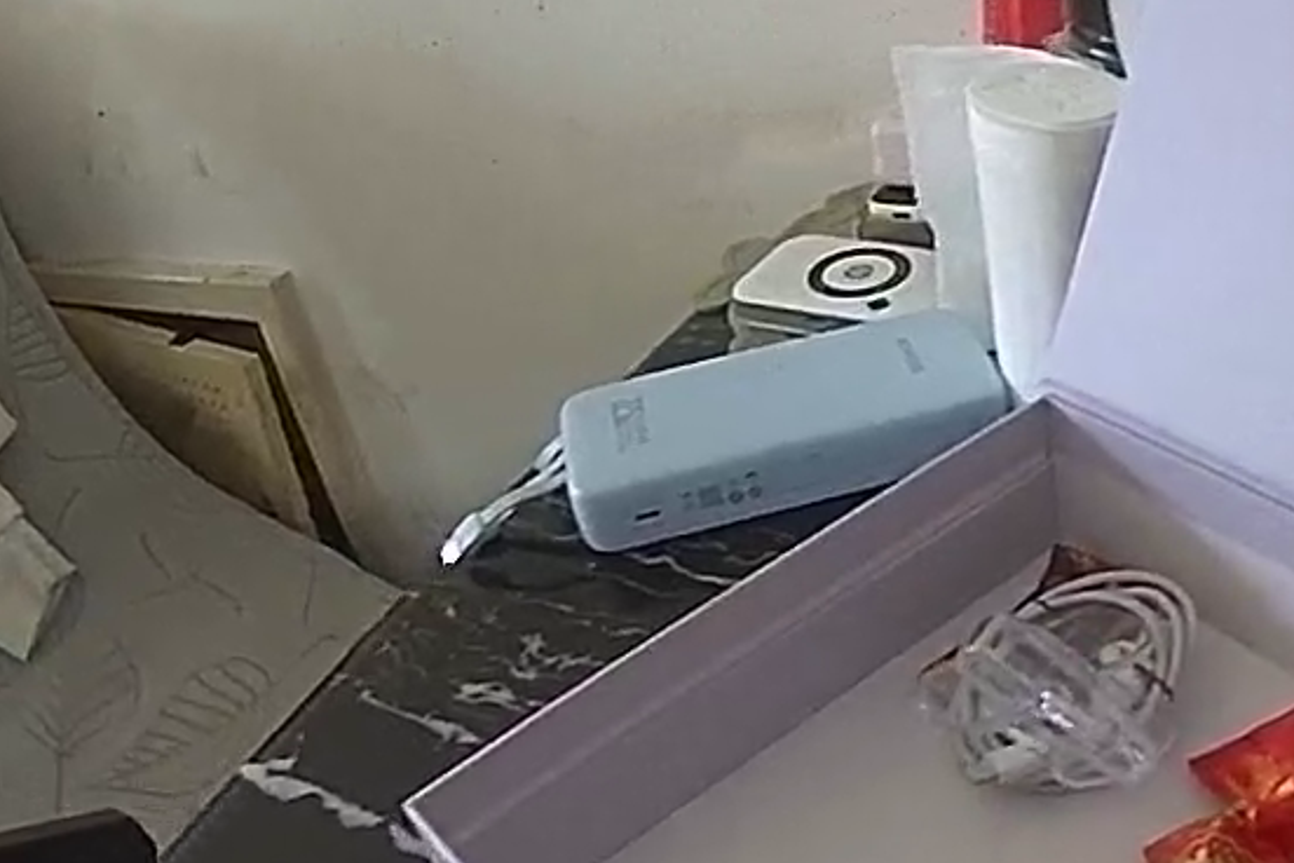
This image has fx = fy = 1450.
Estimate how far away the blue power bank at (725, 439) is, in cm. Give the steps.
Physical size ≈ 15.1 cm
Opposite edges: (564, 479), (997, 372)
Size in the image = √((997 − 564)² + (479 − 372)²) = 446 px
Distance from the camera = focal length × physical size ÷ size in the image = 1450 × 15.1 ÷ 446 = 49.1 cm
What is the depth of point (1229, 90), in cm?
36.3
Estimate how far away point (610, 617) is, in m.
0.47
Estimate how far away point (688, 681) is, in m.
0.38
